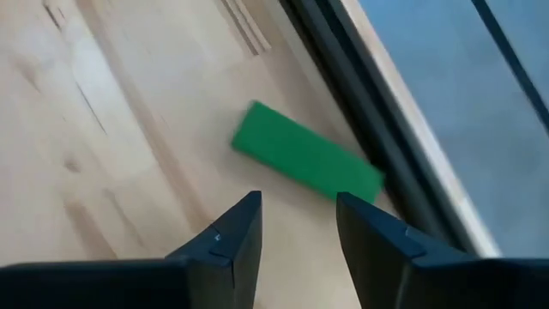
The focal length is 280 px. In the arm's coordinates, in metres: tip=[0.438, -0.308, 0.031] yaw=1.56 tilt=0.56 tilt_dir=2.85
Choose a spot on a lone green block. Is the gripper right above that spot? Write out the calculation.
Lone green block: at (306, 161)
Going straight down, the gripper lands at: (289, 202)
Offset right in the picture ≈ 0.006 m
Offset up in the picture ≈ 0.019 m
Picture right, in the arm's axes = (cos(yaw), sin(yaw)) = (cos(1.56), sin(1.56)) = (0.011, 1.000)
Picture up, in the arm's axes = (-sin(yaw), cos(yaw)) = (-1.000, 0.011)
Move = offset right * picture right + offset up * picture up = 0.006 * (0.011, 1.000) + 0.019 * (-1.000, 0.011) = (-0.019, 0.006) m
Target = tip + move = (0.438, -0.308) + (-0.019, 0.006) = (0.419, -0.302) m
Length of the move = sqrt((-0.019)^2 + 0.006^2) = 0.01992 m
Lined up (within 0.02 m)? 0.01992 < 0.02, so yes
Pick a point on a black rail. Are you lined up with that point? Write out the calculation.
Black rail: at (369, 129)
Going straight down, the gripper lands at: (289, 202)
Offset right in the picture ≈ 0.041 m
Offset up in the picture ≈ 0.037 m
Picture right, in the arm's axes = (cos(yaw), sin(yaw)) = (cos(1.56), sin(1.56)) = (0.011, 1.000)
Picture up, in the arm's axes = (-sin(yaw), cos(yaw)) = (-1.000, 0.011)
Move = offset right * picture right + offset up * picture up = 0.041 * (0.011, 1.000) + 0.037 * (-1.000, 0.011) = (-0.037, 0.041) m
Target = tip + move = (0.438, -0.308) + (-0.037, 0.041) = (0.401, -0.267) m
Length of the move = sqrt((-0.037)^2 + 0.041^2) = 0.055 m
Lined up (within 0.02 m)? 0.055 >= 0.02, so no
